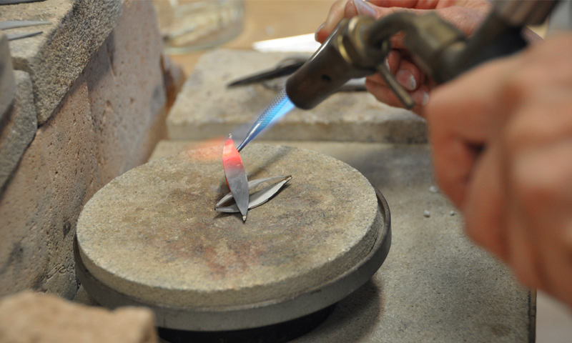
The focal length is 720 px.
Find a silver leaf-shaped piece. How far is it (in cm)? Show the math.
Pixel: (256, 196)
Edge pixels: (216, 210), (291, 178)
Span in pixels = √((291 - 216)² + (210 - 178)²) = 82 px
Actual span ≈ 4.9 cm
Depth = focal length · actual span / span in pixels = 720 · 4.9 / 82 = 43.0 cm
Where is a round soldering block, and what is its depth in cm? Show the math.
Pixel: (218, 247)
Edge pixels: (76, 243), (381, 215)
Span in pixels = √((381 - 76)² + (243 - 215)²) = 306 px
Actual span ≈ 16.9 cm
Depth = focal length · actual span / span in pixels = 720 · 16.9 / 306 = 39.8 cm
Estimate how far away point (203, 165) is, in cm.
46.8
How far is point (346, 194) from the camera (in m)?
0.425
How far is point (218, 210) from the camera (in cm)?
41.4
